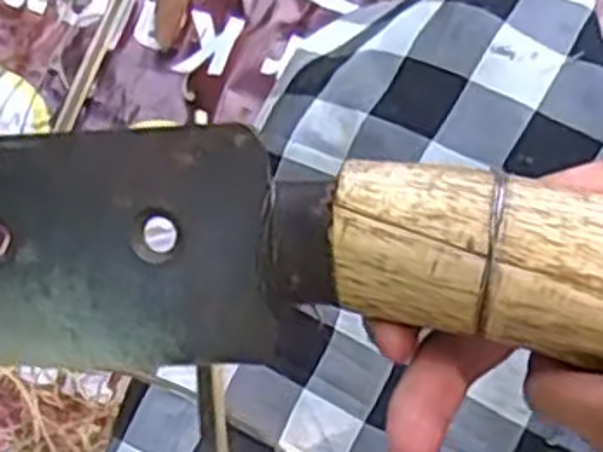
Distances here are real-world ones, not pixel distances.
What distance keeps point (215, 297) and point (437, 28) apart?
0.644 feet

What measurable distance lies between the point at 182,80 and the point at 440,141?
29.5cm

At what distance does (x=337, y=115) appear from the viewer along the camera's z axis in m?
0.428

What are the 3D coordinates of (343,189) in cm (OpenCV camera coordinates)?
(1.1, -0.9, 25.6)

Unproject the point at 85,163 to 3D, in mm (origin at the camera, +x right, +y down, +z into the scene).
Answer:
(-62, -18, 281)

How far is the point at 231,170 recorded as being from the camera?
272mm

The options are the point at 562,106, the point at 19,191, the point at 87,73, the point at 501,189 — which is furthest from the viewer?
the point at 87,73

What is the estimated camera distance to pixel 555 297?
0.243 m

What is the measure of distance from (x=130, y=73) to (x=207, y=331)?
423 mm

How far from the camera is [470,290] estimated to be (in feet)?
0.816

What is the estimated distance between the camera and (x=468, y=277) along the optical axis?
0.248 meters

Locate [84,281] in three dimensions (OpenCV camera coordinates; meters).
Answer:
(-0.064, 0.016, 0.284)

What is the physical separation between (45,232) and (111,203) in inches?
0.89

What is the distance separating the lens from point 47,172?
0.283 m

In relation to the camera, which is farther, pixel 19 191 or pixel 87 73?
pixel 87 73

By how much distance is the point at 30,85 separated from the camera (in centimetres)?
65.5

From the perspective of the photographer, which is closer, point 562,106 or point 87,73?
point 562,106

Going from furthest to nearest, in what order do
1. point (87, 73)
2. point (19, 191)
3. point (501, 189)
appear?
point (87, 73) → point (19, 191) → point (501, 189)

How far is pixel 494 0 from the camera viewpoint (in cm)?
42.1

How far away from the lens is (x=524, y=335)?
25.1cm

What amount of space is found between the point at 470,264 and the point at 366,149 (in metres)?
0.178

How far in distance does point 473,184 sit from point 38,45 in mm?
486

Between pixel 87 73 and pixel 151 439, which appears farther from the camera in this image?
pixel 87 73
